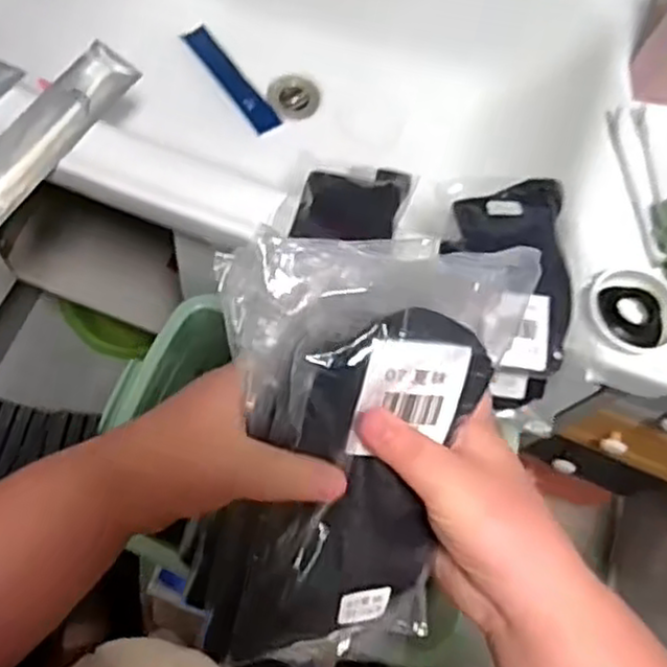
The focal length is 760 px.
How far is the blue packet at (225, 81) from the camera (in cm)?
84.3
